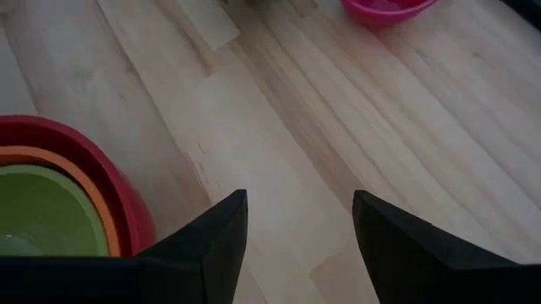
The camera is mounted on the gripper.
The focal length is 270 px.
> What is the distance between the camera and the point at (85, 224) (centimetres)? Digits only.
23.7
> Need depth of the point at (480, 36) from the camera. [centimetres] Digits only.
29.6
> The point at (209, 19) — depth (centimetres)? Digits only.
35.1
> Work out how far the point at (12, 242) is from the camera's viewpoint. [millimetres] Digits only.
255
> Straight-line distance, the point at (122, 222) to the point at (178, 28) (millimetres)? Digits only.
265
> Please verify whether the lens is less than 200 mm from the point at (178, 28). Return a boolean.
false
